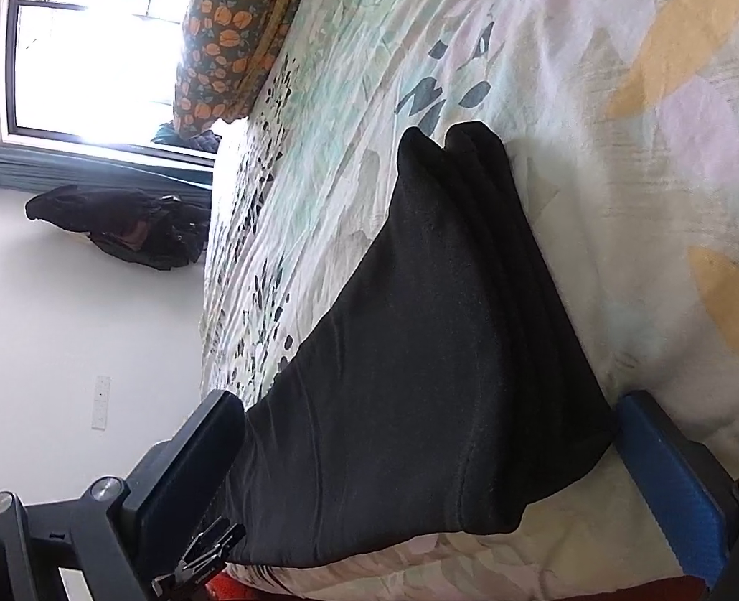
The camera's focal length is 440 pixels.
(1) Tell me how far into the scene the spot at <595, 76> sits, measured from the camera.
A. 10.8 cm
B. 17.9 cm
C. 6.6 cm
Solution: A.
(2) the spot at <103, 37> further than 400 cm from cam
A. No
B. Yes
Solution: A.
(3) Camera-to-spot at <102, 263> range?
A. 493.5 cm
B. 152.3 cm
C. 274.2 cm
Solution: C.
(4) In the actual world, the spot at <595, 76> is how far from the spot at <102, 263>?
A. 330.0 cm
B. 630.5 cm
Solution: A.
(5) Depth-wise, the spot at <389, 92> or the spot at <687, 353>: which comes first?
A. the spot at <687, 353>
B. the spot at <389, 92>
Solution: A.
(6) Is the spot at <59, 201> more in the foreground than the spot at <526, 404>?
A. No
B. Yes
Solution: A.
